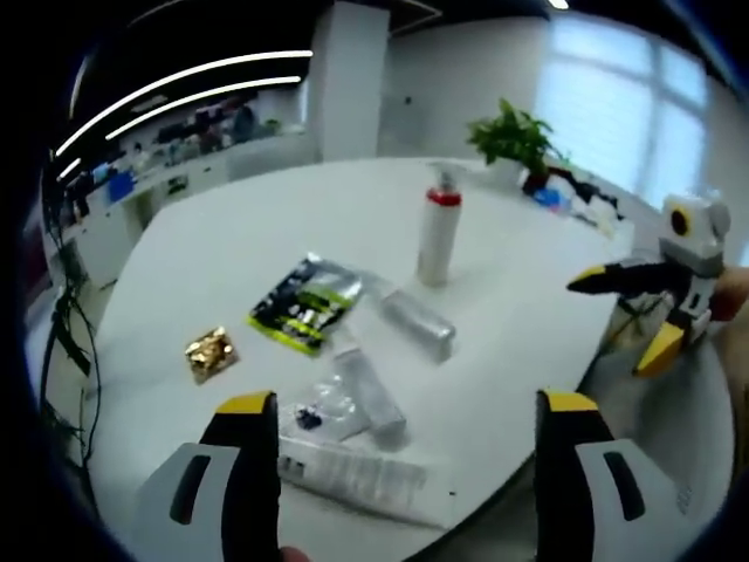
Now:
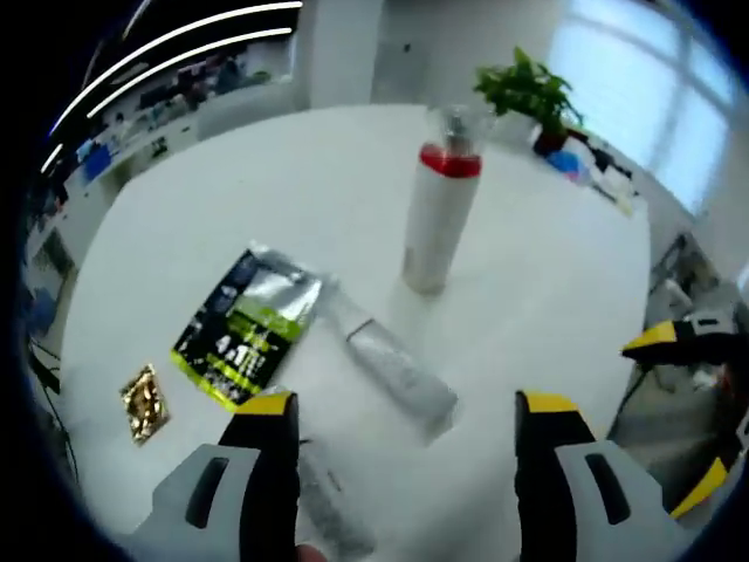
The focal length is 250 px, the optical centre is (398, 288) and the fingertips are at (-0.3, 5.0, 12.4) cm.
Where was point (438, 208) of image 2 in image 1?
[439, 226]
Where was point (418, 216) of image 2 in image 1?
[427, 231]
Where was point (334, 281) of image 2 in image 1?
[372, 275]
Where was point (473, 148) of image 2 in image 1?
[458, 189]
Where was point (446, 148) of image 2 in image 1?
[441, 190]
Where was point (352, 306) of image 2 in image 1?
[387, 282]
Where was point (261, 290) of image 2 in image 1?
[321, 281]
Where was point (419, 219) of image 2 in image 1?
[428, 233]
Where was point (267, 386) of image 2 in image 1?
[327, 334]
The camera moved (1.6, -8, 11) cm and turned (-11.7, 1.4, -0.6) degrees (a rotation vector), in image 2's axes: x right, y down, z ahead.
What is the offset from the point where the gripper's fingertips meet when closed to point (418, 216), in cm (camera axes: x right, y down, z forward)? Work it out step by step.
Same point in image 1: (427, 231)
Lens distortion: small
Corrected for the turn = (427, 231) rotated by (11.7, -1.4, 0.6) degrees = (424, 174)
Shift in y = 174 − 216 = -42 px
Pixels from centre = 174 − 288 = -114 px
Depth = (focal length × move down − pixels from centre × move ahead) ÷ shift = (250 × (-8) − (-114) × 11) ÷ (-42) = (-2000 − (-1254)) ÷ (-42) = -746 ÷ (-42) = 17.8 cm
Right of the camera ≈ 1.5 cm
Down from the camera ≈ -5.4 cm
Offset = (right, down, depth) − fingertips = (1.5, -5.4, 17.8) − (-0.3, 5.0, 12.4) = (1.8, -10.4, 5.4) cm
Between the fingers? no
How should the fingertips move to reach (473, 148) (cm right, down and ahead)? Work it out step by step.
Same point in image 1: (458, 189)
Lens distortion: too large to triangulate
Depth by eye ≈ 14.4 cm
Right of the camera ≈ 5.1 cm
Down from the camera ≈ -9.5 cm
Offset = (right, down, depth) − fingertips = (5.1, -9.5, 14.4) − (-0.3, 5.0, 12.4) = (5.4, -14.5, 2.0) cm
Between the fingers? no
